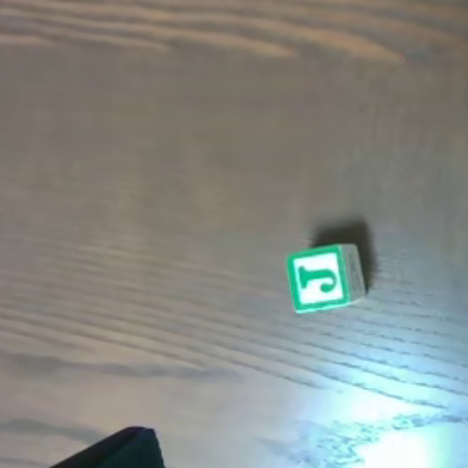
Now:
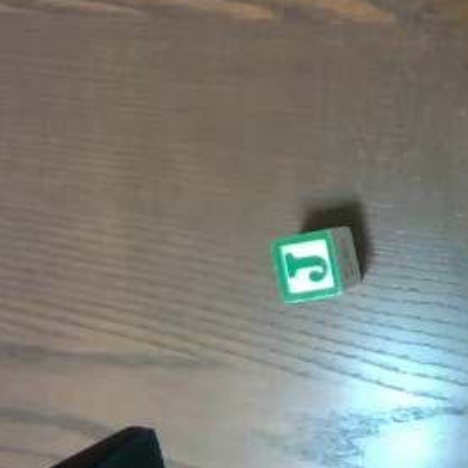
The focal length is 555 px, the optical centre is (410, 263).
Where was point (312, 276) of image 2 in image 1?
[322, 287]
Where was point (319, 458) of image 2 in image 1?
[321, 466]
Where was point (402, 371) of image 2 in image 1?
[402, 381]
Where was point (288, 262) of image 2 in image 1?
[300, 275]
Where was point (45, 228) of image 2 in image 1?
[65, 244]
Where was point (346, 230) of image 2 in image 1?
[353, 247]
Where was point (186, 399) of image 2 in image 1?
[194, 408]
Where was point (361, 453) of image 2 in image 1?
[362, 460]
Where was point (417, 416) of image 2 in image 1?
[416, 423]
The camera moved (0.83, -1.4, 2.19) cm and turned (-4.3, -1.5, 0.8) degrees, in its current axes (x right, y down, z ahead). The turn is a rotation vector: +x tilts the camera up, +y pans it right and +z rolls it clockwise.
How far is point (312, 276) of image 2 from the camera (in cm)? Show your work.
Same point in image 1: (322, 287)
Lens distortion: small
Corrected for the turn = (322, 287) rotated by (4.3, 1.5, -0.8) degrees = (337, 246)
Disparity in y = 246 - 276 = -30 px
Pixels from centre = 246 - 263 = -17 px
Depth = (focal length * move down - pixels from centre * move ahead) / disparity = (555 * (-1.4) - (-17) * 2.19) / (-30) = (-777 - (-37.23)) / (-30) = -739.77 / (-30) = 24.7 cm
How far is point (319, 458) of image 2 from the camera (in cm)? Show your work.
Same point in image 1: (321, 466)
Lens distortion: small
Corrected for the turn = (321, 466) rotated by (4.3, 1.5, -0.8) degrees = (340, 420)
Disparity in y = 420 - 458 = -38 px
Pixels from centre = 420 - 263 = 157 px
Depth = (focal length * move down - pixels from centre * move ahead) / disparity = (555 * (-1.4) - 157 * 2.19) / (-38) = (-777 - 343.83) / (-38) = -1120.83 / (-38) = 29.5 cm
